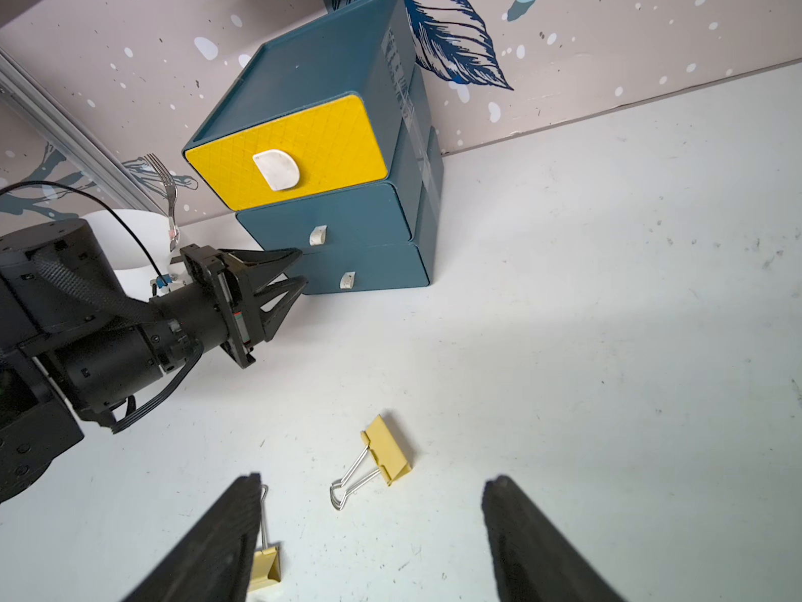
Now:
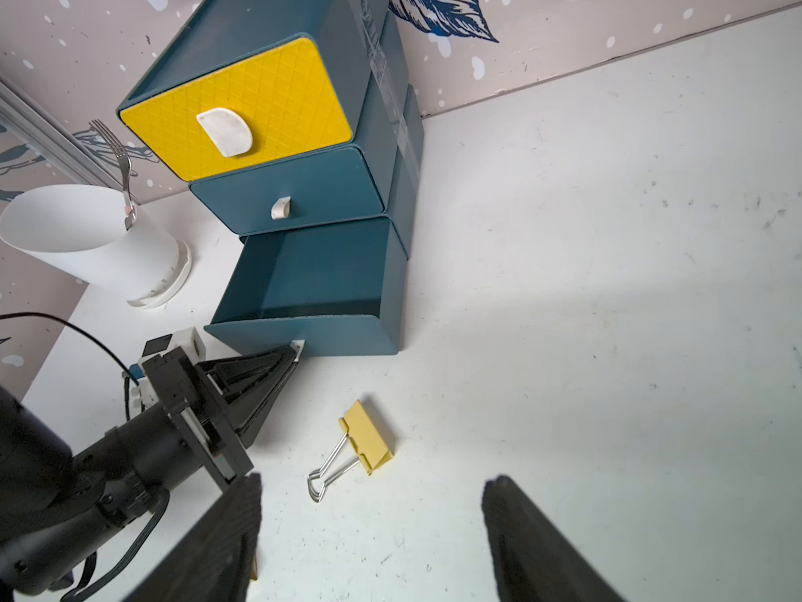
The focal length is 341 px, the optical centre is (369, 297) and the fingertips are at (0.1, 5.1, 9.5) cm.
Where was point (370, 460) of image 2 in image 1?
[389, 471]
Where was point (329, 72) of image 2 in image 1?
[371, 122]
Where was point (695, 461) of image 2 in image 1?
[698, 484]
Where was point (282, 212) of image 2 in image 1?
[319, 239]
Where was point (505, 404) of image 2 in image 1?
[518, 424]
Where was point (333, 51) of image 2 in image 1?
[376, 105]
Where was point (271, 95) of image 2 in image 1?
[319, 140]
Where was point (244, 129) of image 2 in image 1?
[294, 167]
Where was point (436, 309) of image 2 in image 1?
[453, 333]
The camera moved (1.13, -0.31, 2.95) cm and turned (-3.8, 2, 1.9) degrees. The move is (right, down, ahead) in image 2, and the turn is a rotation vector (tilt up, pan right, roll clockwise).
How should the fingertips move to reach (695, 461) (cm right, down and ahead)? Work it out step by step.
Same point in image 1: (698, 484)
Lens distortion: small
Corrected for the turn = (698, 484) rotated by (3.8, -2, -1.9) degrees = (671, 440)
Disparity in x = 671 - 695 = -24 px
Pixels from centre = 671 - 369 = 302 px
Depth = (focal length * move right - pixels from centre * move ahead) / disparity = (341 * 1.13 - 302 * 2.95) / (-24) = (385.33 - 890.9) / (-24) = -505.57 / (-24) = 21.1 cm
Right of the camera ≈ 20.2 cm
Down from the camera ≈ 9.5 cm
From the fingertips = (right, down, depth) - fingertips = (20.2, 9.5, 21.1) - (0.1, 5.1, 9.5) = (20.1, 4.4, 11.6) cm
Between the fingers? no
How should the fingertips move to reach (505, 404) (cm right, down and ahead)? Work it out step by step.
Same point in image 1: (518, 424)
Lens distortion: small, but non-square pixels can throw off triangulation
Depth ≈ 27.7 cm
Right of the camera ≈ 11.1 cm
Down from the camera ≈ 8.1 cm
From the fingertips = (right, down, depth) - fingertips = (11.1, 8.1, 27.7) - (0.1, 5.1, 9.5) = (11.0, 3.0, 18.2) cm
Between the fingers? no
